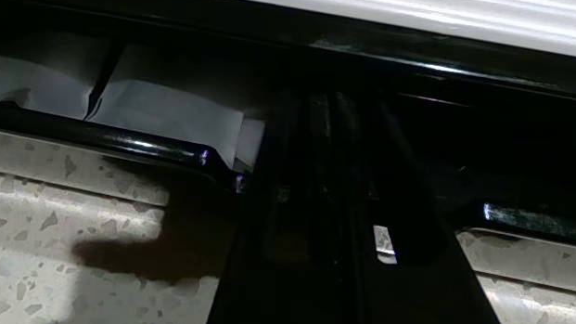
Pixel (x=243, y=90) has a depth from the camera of 11.4 centimeters.
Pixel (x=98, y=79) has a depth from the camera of 12.4 centimeters.
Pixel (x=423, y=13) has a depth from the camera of 9.9 centimeters.
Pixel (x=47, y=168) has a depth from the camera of 12.3 centimeters.
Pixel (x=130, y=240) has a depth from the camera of 14.6 centimeters.
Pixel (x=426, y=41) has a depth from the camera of 9.6 centimeters.
